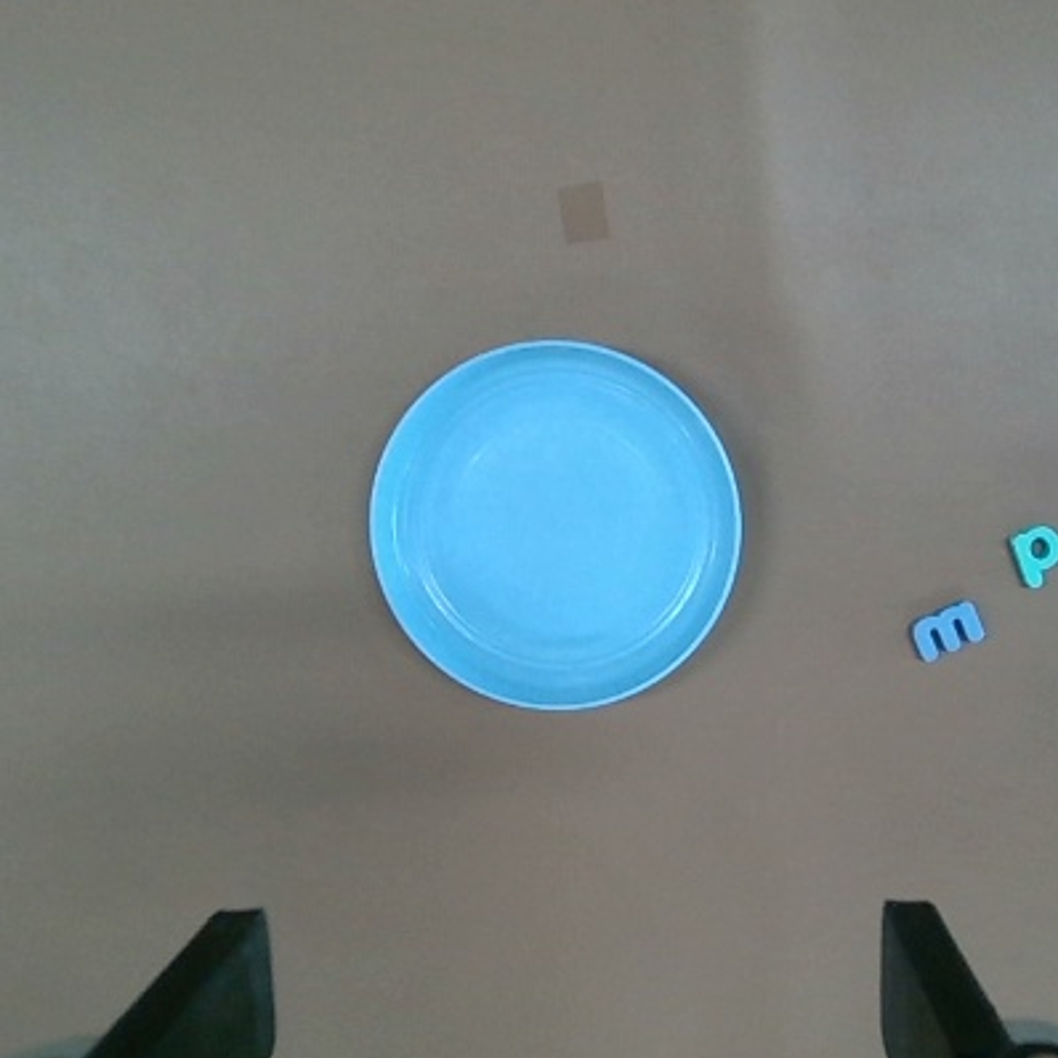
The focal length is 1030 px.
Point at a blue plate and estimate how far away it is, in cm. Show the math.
Position in the image: (559, 525)
Opposite edges: (370, 525), (740, 525)
Span in the image = 740 − 370 = 370 px
Actual span ≈ 19.6 cm
Distance = focal length × actual span / span in the image = 1030 × 19.6 / 370 = 54.6 cm
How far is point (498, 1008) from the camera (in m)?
0.61
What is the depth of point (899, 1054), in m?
0.14
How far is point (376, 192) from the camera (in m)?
0.55
